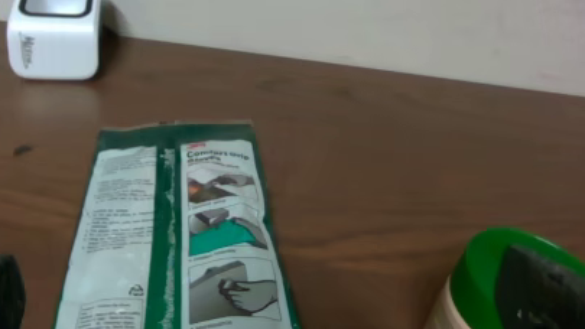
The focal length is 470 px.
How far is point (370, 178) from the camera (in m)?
0.415
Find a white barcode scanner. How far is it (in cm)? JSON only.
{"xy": [55, 19], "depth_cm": 47.8}
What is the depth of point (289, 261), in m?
0.321
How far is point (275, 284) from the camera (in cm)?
26.7
